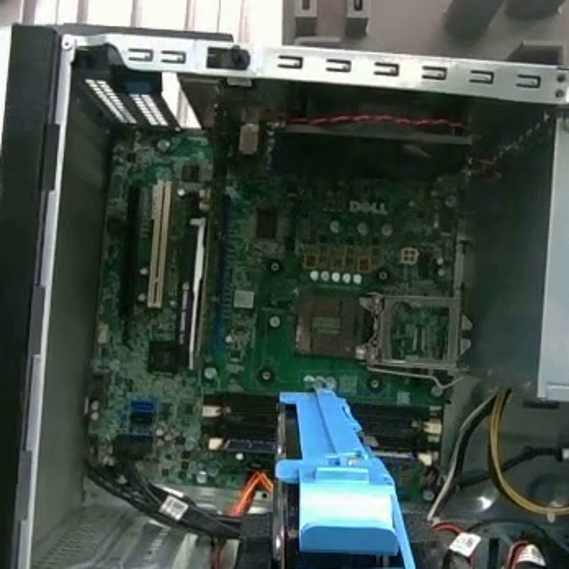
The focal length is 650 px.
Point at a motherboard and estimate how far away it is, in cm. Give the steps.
Pixel: (257, 280)
Edges: (100, 294), (466, 331)
Size in the image = sqrt((466 - 100)**2 + (331 - 294)**2) = 368 px
Physical size ~ 24.8 cm
Depth = focal length * physical size / size in the image = 650 * 24.8 / 368 = 43.8 cm
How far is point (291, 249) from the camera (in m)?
0.445
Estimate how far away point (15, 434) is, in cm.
29.1
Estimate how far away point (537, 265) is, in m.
0.321
